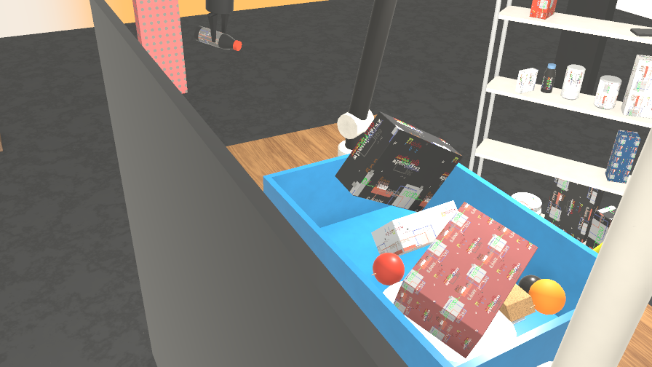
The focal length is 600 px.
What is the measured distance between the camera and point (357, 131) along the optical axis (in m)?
1.581

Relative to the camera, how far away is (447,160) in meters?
1.202

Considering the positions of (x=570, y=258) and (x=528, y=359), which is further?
(x=570, y=258)

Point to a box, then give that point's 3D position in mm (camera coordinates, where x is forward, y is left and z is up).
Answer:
[463,278], at (965, -221, -152)

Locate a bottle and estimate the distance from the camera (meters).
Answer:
[220,39], 1.822 meters

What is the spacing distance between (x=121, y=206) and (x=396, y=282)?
1878 mm

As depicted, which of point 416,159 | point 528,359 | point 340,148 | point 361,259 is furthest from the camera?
point 340,148

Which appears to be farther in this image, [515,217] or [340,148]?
[340,148]

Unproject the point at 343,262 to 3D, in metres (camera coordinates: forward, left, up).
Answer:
(1.010, -0.029, -0.133)

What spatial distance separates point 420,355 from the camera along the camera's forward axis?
86.2 cm

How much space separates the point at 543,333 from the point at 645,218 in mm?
333

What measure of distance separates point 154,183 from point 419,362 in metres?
0.602

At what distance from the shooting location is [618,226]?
0.625 m

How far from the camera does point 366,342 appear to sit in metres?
0.466

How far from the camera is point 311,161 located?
165.1 cm

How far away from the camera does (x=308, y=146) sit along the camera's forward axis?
1.725m

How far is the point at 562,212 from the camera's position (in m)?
2.545

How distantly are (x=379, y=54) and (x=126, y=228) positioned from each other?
5.079ft

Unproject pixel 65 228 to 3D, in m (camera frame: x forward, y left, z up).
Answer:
(2.549, 1.103, -0.190)
